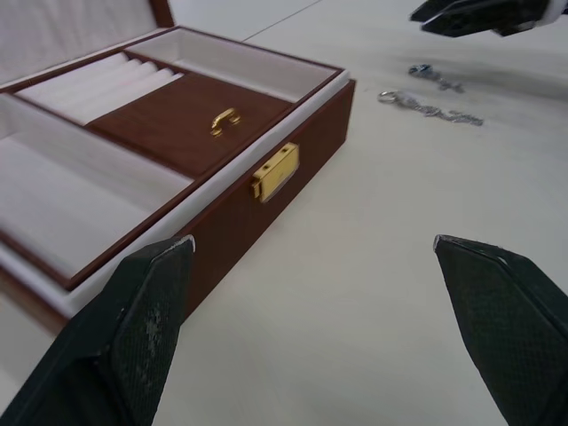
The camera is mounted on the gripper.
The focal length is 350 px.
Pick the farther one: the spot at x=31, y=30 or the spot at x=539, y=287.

the spot at x=31, y=30

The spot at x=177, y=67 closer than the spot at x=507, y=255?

no

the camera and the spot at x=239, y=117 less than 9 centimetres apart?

no

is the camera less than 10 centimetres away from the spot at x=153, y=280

yes

